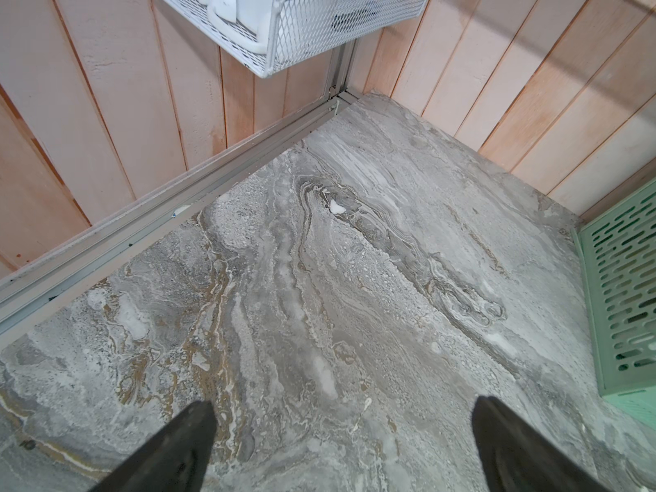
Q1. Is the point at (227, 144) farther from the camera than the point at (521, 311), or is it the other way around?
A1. The point at (227, 144).

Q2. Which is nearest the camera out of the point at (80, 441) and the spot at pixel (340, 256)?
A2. The point at (80, 441).

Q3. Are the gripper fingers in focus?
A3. No, the dark fingers at the bottom edge are blurry.

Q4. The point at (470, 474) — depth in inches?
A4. About 8.0 inches.

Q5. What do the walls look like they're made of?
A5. Wooden planks

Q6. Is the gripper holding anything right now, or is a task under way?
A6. Nothing held, no clear task yet

